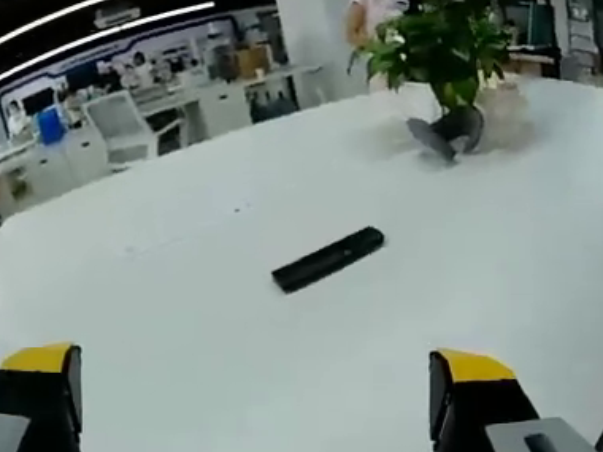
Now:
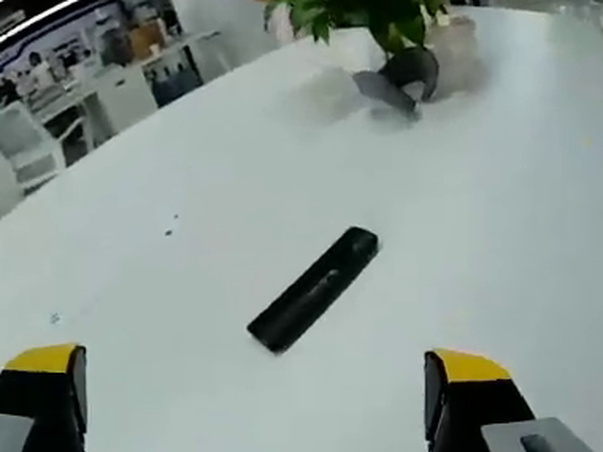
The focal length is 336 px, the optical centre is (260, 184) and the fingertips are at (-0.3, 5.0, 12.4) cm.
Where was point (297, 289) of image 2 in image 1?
[316, 256]
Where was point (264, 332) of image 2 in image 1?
[282, 277]
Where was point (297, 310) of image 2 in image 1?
[311, 269]
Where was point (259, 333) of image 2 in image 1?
[278, 277]
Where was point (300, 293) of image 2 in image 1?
[317, 259]
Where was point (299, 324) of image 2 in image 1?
[310, 277]
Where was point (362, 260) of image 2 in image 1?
[369, 248]
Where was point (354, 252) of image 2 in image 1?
[365, 242]
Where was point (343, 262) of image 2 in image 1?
[355, 246]
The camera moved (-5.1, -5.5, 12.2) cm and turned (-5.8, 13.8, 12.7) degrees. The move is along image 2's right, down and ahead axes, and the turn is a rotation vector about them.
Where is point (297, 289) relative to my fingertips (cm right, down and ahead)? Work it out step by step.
Same point in image 1: (316, 256)
Lens distortion: small
Corrected for the turn = (316, 256) rotated by (5.8, -13.8, -12.7) degrees = (245, 216)
Parallax in y = 216 - 289 = -73 px
Pixels from centre = 216 - 184 = 32 px
Depth = (focal length · move down - pixels from centre · move ahead) / parallax = (336 · (-5.5) - 32 · 12.2) / (-73) = (-1848 - 390.4) / (-73) = -2238.4 / (-73) = 30.7 cm
Right of the camera ≈ 3.5 cm
Down from the camera ≈ 10.0 cm
From the fingertips = (right, down, depth) - fingertips = (3.5, 10.0, 30.7) - (-0.3, 5.0, 12.4) = (3.8, 5.0, 18.3) cm
Is that point where the fingertips would close? no
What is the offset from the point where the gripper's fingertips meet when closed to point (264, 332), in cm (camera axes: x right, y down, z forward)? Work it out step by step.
Same point in image 1: (282, 277)
Lens distortion: too large to triangulate
Depth ≈ 26.9 cm
Right of the camera ≈ 0.3 cm
Down from the camera ≈ 12.7 cm
From the fingertips = (right, down, depth) - fingertips = (0.3, 12.7, 26.9) - (-0.3, 5.0, 12.4) = (0.6, 7.7, 14.5) cm
Is that point where the fingertips would close? no
